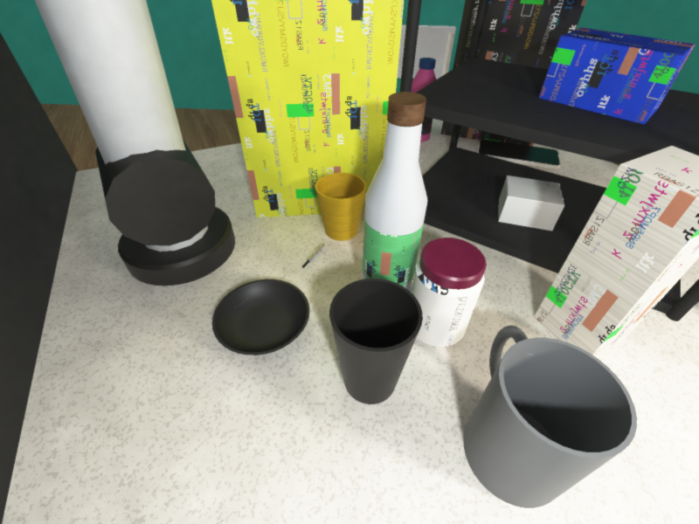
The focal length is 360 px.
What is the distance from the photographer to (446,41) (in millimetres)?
2075

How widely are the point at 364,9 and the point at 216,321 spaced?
37.1 centimetres

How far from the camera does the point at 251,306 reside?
42.4cm

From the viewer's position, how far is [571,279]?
35.9 centimetres

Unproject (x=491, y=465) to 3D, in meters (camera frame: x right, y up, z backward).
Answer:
(0.106, -0.152, -0.271)

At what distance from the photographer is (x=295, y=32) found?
1.301ft

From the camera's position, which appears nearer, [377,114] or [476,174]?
[377,114]

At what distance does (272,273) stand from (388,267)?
0.555 feet

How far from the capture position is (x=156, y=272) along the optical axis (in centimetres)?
43.2

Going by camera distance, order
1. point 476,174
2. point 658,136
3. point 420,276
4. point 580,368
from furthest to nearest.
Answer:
point 476,174 → point 658,136 → point 420,276 → point 580,368

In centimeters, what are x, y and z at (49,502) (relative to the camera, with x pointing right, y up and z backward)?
(-23.5, -18.9, -28.4)

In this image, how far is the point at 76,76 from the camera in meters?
0.316

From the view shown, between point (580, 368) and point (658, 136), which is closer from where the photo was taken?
point (580, 368)

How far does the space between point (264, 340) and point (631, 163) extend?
36.8 cm

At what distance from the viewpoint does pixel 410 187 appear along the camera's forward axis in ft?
1.055

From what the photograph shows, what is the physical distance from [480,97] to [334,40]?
0.196m

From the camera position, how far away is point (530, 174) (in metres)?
0.631

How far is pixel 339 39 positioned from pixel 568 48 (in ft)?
0.860

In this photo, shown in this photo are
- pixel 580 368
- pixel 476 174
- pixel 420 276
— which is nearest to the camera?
pixel 580 368

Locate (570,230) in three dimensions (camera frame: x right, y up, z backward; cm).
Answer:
(31.5, 4.5, -51.7)

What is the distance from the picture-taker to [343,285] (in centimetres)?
45.6

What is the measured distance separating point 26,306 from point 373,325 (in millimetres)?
370

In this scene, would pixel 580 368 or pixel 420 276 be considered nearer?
pixel 580 368
